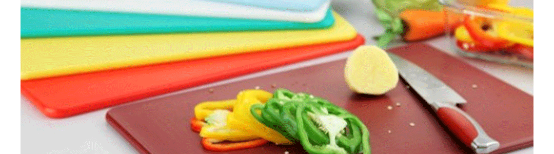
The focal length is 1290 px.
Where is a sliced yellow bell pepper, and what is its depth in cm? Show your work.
Pixel: (249, 120)
Opposite edges: (236, 96), (276, 143)
Size in the image = sqrt((276 - 236)^2 + (143 - 96)^2) = 62 px
True size ≈ 6.6 cm
Depth = focal length * true size / size in the image = 1290 * 6.6 / 62 = 137.3 cm
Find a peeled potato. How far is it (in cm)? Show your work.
Pixel: (371, 71)
Opposite edges: (346, 61), (397, 81)
Size in the image = sqrt((397 - 346)^2 + (81 - 61)^2) = 55 px
True size ≈ 6.5 cm
Depth = focal length * true size / size in the image = 1290 * 6.5 / 55 = 152.5 cm
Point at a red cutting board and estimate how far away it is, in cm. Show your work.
Pixel: (157, 78)
Opposite edges: (29, 98), (361, 42)
Size in the image = sqrt((361 - 29)^2 + (98 - 42)^2) = 337 px
True size ≈ 40.7 cm
Depth = focal length * true size / size in the image = 1290 * 40.7 / 337 = 155.8 cm
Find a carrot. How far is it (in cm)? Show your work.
Pixel: (426, 23)
Opposite edges: (404, 25), (461, 20)
Size in the image = sqrt((461 - 404)^2 + (25 - 20)^2) = 57 px
True size ≈ 7.6 cm
Depth = focal length * true size / size in the image = 1290 * 7.6 / 57 = 172.0 cm
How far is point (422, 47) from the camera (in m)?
1.703
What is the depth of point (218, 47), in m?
1.631
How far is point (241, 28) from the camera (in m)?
1.679
